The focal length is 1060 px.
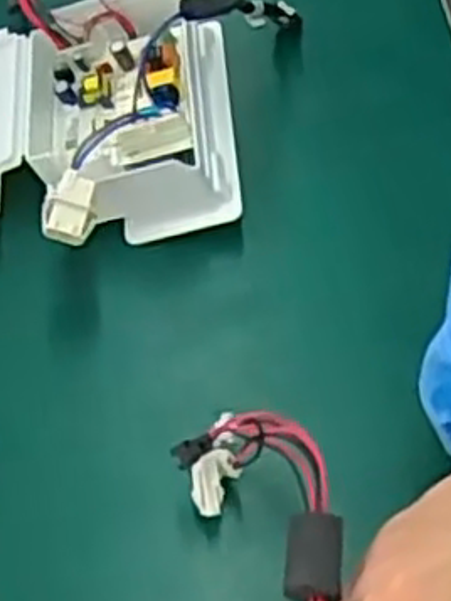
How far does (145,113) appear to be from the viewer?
537mm

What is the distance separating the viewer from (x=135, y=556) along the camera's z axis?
497mm

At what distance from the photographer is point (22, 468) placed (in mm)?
517

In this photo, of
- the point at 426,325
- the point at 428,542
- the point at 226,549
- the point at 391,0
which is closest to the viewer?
the point at 428,542

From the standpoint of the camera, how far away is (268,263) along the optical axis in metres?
0.563

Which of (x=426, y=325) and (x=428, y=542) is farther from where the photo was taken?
(x=426, y=325)

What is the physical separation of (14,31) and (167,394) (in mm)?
228

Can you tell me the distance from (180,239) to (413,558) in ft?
0.755

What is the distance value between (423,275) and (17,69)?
0.821 ft

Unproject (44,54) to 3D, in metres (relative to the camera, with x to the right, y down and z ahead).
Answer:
(-0.101, -0.137, 0.579)

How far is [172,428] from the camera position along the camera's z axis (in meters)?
0.526

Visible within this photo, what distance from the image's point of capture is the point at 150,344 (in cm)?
54.2

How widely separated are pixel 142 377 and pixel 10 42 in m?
0.206

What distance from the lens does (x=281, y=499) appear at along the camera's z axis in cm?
49.5

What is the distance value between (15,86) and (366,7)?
218 millimetres

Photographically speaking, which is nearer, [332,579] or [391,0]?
[332,579]

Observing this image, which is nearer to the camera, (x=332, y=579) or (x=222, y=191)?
(x=332, y=579)

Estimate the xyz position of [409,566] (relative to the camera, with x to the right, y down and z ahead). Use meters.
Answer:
(0.063, 0.091, 0.380)

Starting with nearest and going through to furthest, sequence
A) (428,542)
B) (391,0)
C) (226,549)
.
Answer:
(428,542) < (226,549) < (391,0)

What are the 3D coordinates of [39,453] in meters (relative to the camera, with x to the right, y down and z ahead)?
(-0.090, 0.073, 0.519)

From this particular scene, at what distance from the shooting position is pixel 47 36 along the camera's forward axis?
22.88 inches

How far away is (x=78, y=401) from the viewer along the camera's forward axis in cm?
52.8

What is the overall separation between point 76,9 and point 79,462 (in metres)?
0.250
